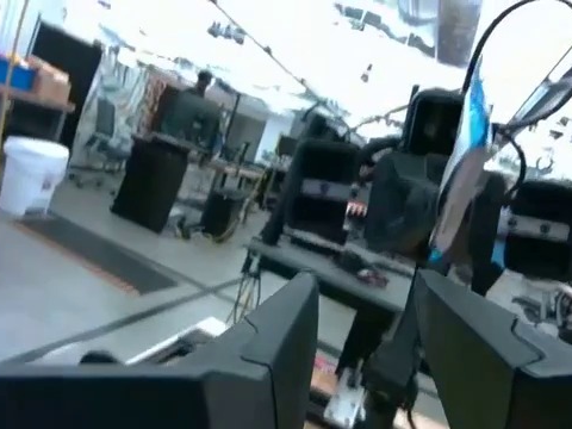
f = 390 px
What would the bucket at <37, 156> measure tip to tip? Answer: 0.66 m.
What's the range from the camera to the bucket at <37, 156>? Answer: 3.27 m.
